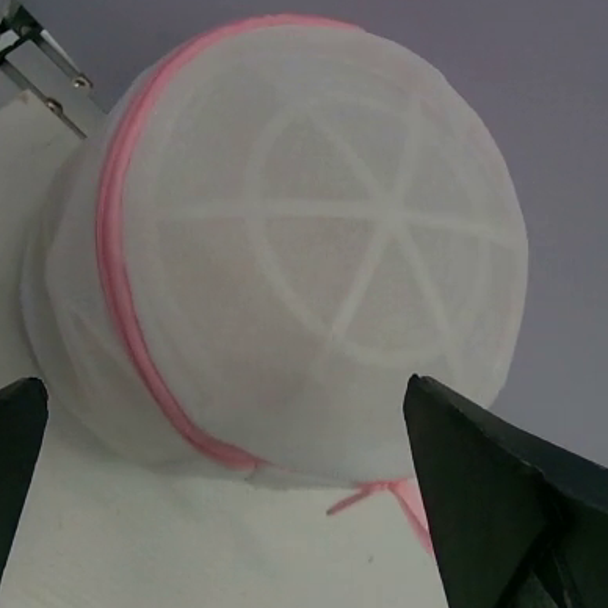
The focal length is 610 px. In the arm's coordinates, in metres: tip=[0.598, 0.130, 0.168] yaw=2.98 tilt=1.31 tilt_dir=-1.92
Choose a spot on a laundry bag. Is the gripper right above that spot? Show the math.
Laundry bag: at (282, 235)
Going straight down, the gripper lands at: (185, 407)
Error right in the image ≈ 0.017 m
Error up in the image ≈ 0.048 m
Image right, in the arm's axes = (cos(yaw), sin(yaw)) = (cos(2.98), sin(2.98)) = (-0.987, 0.161)
Image up, in the arm's axes = (-sin(yaw), cos(yaw)) = (-0.161, -0.987)
Move = error right × image right + error up × image up = 0.017 × (-0.987, 0.161) + 0.048 × (-0.161, -0.987) = (-0.025, -0.045) m
Target = tip + move = (0.598, 0.130) + (-0.025, -0.045) = (0.573, 0.085) m
Length of the move = √((-0.025)² + (-0.045)²) = 0.051 m
Lined up (within 0.02 m)? 0.051 ≥ 0.02, so no
